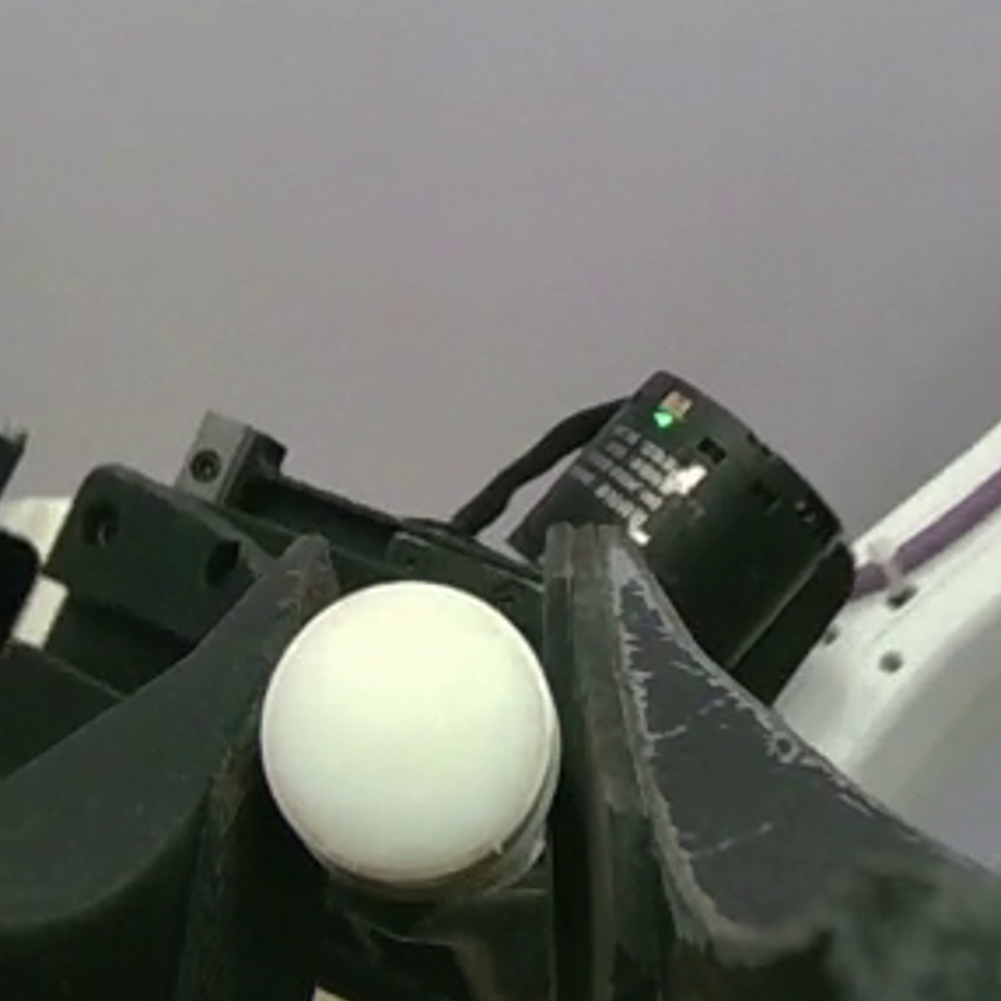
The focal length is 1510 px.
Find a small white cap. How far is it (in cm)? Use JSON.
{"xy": [407, 722], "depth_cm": 9.3}
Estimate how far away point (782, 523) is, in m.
0.325
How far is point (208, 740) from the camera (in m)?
0.092
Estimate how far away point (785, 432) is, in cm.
78.4
